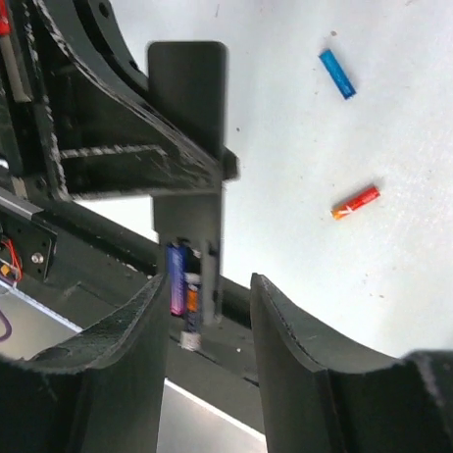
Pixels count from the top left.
What's the forward offset of the red-orange battery located at (371, 193) from the fingertips along the tool axis? In cm, please. A rough figure will do. -> around 16 centimetres
Are my finger tips less than 20 centimetres off from the blue battery located at (331, 66)? -> no
how much do we shift the wrist sideways to center the fingers on the red-orange battery located at (371, 193)
In cm, please. A rough figure will do. -> right: 14 centimetres
